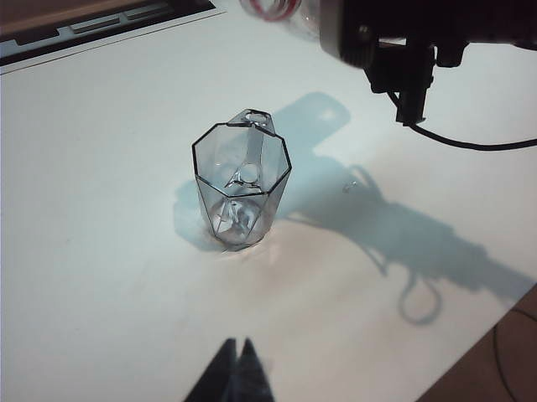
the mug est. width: 0.076 m
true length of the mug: 0.117 m
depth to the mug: 0.392 m
